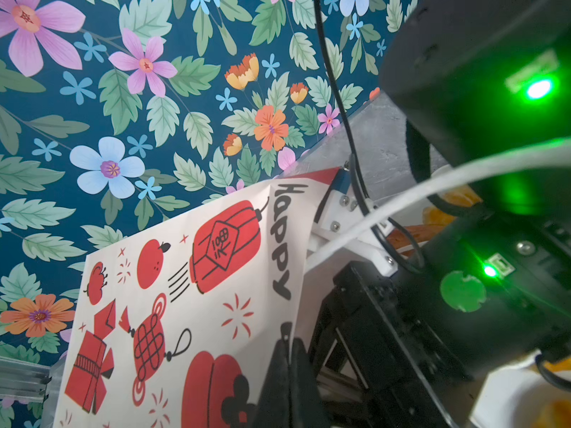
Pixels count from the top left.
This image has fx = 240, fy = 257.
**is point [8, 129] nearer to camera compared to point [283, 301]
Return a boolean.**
False

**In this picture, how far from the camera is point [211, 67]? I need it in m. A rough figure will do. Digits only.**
0.37

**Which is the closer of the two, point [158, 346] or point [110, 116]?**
point [158, 346]

